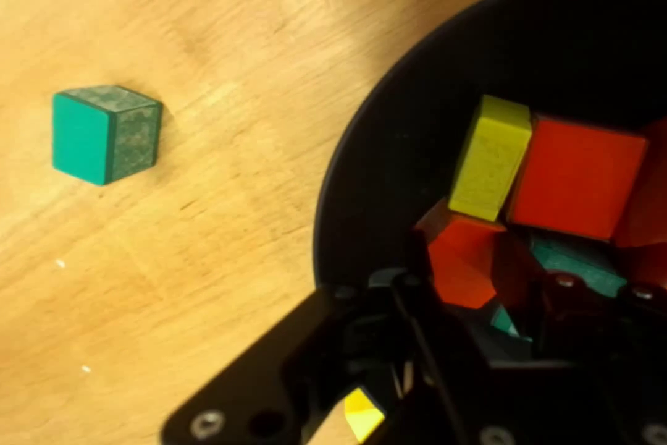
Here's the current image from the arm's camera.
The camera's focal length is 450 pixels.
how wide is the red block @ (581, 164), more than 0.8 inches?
Yes

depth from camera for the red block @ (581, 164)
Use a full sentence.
The distance from the camera to the red block @ (581, 164) is 6 inches.

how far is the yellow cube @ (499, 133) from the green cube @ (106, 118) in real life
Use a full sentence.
A straight line from the green cube @ (106, 118) to the yellow cube @ (499, 133) would be 6 inches long.

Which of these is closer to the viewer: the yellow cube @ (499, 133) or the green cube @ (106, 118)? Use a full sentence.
In the comparison between the yellow cube @ (499, 133) and the green cube @ (106, 118), the closer to the camera is the yellow cube.

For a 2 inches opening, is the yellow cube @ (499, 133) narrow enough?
Yes

